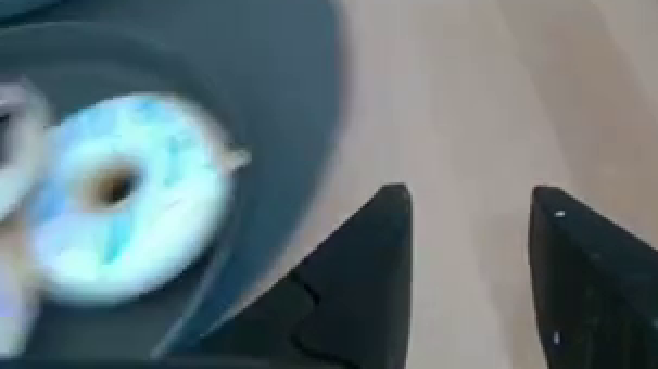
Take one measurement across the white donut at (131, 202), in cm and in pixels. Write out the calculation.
Actual span ≈ 7.9 cm
Opposite edges: (107, 303), (161, 97)
Apparent span = √((161 − 107)² + (303 − 97)²) = 213 px
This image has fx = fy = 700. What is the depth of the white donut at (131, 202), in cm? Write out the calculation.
Depth = focal length × actual span / apparent span = 700 × 7.9 / 213 = 26.0 cm
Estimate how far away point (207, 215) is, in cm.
25.0
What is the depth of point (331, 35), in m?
0.35
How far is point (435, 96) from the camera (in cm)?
32.2
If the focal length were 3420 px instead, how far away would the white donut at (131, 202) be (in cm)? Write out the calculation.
Depth = focal length × actual span / apparent span = 3420 × 7.9 / 213 = 126.8 cm
